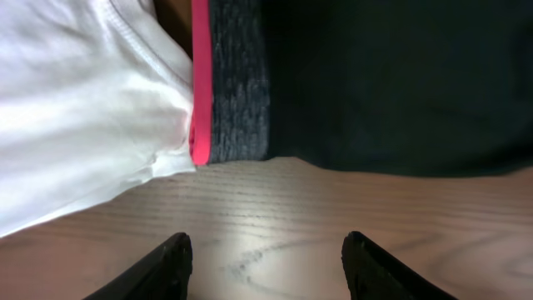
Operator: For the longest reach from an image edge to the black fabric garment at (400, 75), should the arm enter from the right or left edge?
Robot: Left
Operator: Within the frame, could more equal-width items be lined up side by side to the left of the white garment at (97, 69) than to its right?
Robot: No
